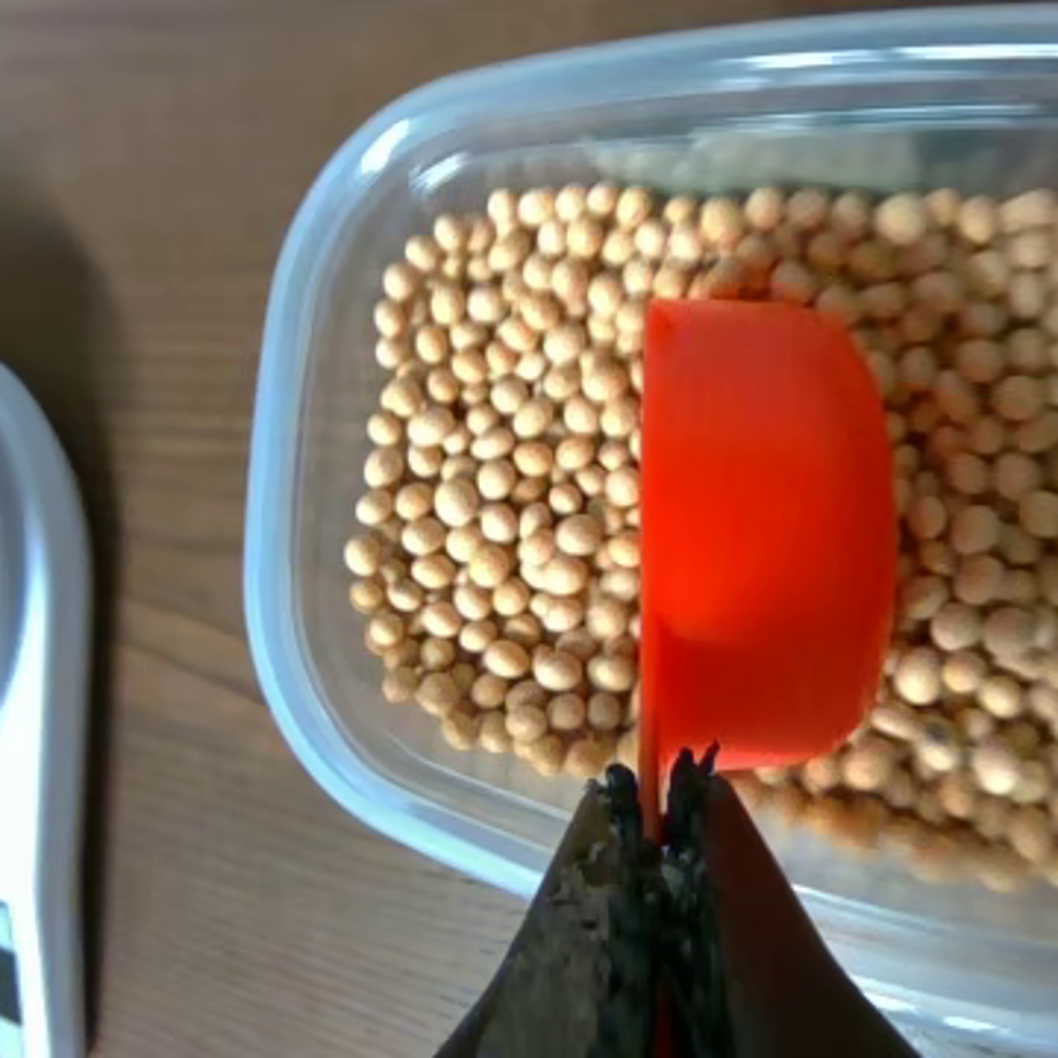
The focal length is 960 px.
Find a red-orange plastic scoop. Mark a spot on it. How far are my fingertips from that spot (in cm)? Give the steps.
Where the fingertips would meet: at (632, 874), depth ≈ 9.5 cm
Red-orange plastic scoop: at (771, 524), depth ≈ 10.7 cm
Ahead = object depth - fingertip depth = 10.7 - 9.5 = 1.2 cm
Right of the fingertips ≈ 1.5 cm
Down from the fingertips ≈ -3.5 cm
Distance = √(ahead² + right² + down²) = √(1.2² + 1.5² + (-3.5)²) = 4.0 cm
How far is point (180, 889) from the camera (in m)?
0.270
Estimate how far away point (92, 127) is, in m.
0.285
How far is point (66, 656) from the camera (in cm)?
26.8
